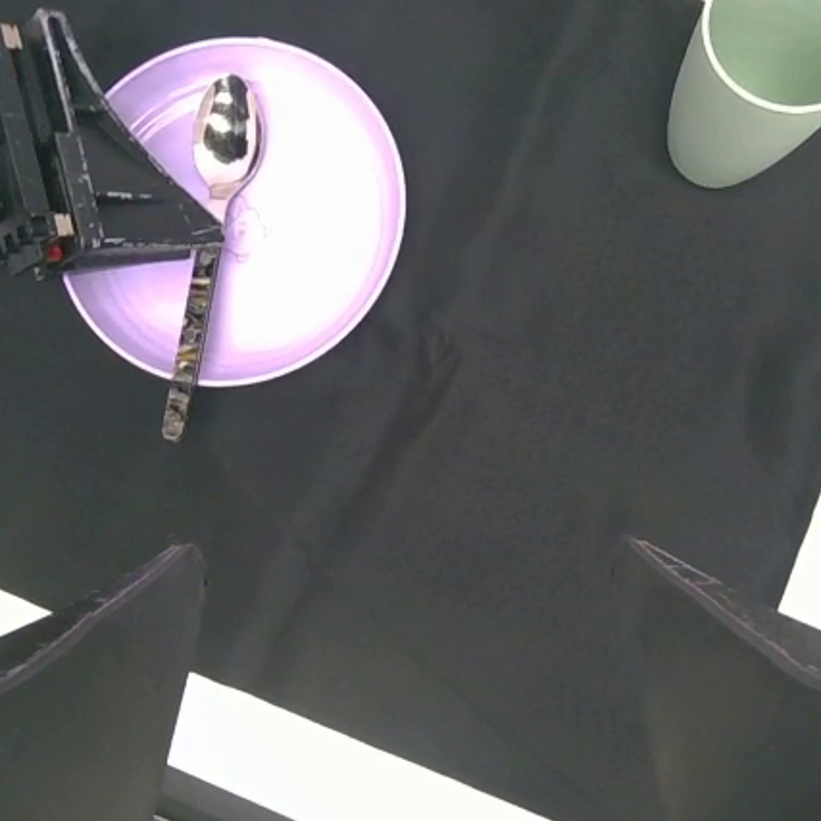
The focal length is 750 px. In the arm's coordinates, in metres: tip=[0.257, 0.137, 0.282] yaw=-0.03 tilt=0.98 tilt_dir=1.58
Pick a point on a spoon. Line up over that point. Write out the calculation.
Spoon: pixel (227, 135)
Spot straight below the gripper: (440, 550)
Gap right in the picture: about -0.121 m
Gap up in the picture: about 0.237 m
Picture right, in the arm's axes = (cos(yaw), sin(yaw)) = (cos(-0.03), sin(-0.03)) = (1.000, -0.030)
Picture up, in the arm's axes = (-sin(yaw), cos(yaw)) = (0.030, 1.000)
Move = gap right * picture right + gap up * picture up = -0.121 * (1.000, -0.030) + 0.237 * (0.030, 1.000) = (-0.114, 0.241) m
Goal = tip + move = (0.257, 0.137) + (-0.114, 0.241) = (0.143, 0.378) m
Length of the move = sqrt((-0.114)^2 + 0.241^2) = 0.267 m
Lined up to begin with (within 0.02 m)? 0.267 >= 0.02, so no
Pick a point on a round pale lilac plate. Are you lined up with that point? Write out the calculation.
Round pale lilac plate: pixel (318, 222)
Spot straight below the gripper: (440, 550)
Gap right in the picture: about -0.070 m
Gap up in the picture: about 0.188 m
Picture right, in the arm's axes = (cos(yaw), sin(yaw)) = (cos(-0.03), sin(-0.03)) = (1.000, -0.030)
Picture up, in the arm's axes = (-sin(yaw), cos(yaw)) = (0.030, 1.000)
Move = gap right * picture right + gap up * picture up = -0.070 * (1.000, -0.030) + 0.188 * (0.030, 1.000) = (-0.064, 0.190) m
Goal = tip + move = (0.257, 0.137) + (-0.064, 0.190) = (0.193, 0.327) m
Length of the move = sqrt((-0.064)^2 + 0.190^2) = 0.200 m
Lined up (within 0.02 m)? 0.200 >= 0.02, so no
